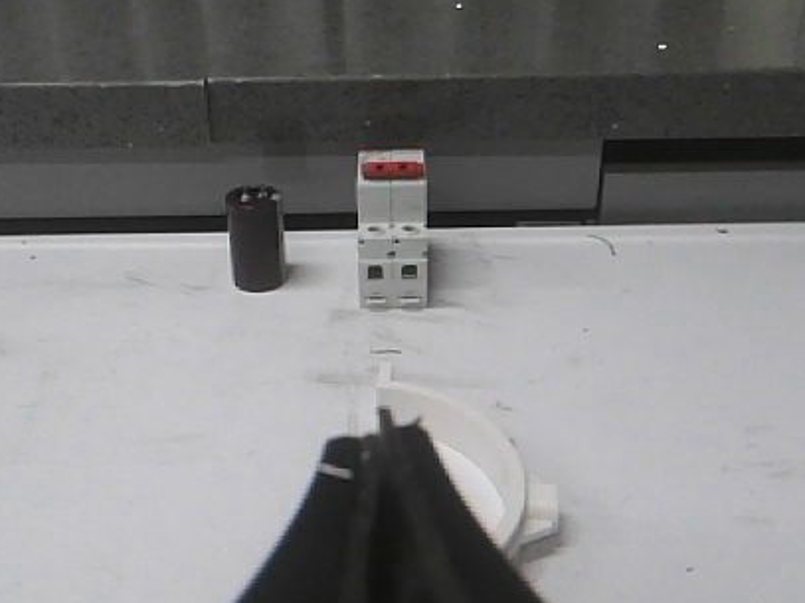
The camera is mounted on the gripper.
1. how long the black cylinder in real life
2.2 inches
2. Jaw opening for the black cylinder?
1.1 inches
3. Estimate how far from the lens the black cylinder is.
19.8 inches
